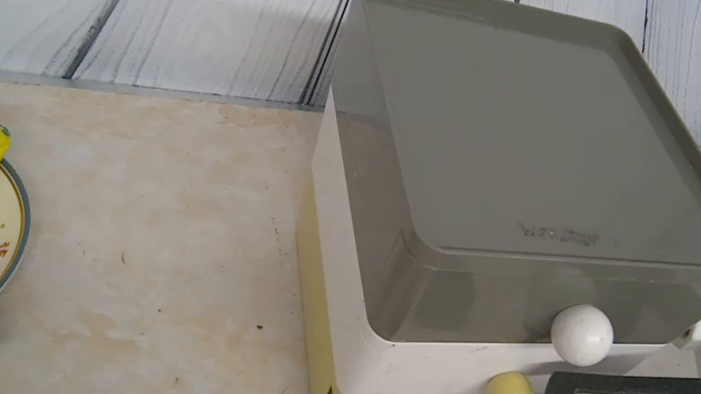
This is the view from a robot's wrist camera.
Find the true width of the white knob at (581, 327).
2.8 cm
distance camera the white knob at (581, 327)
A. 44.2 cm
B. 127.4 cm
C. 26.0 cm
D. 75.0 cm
C
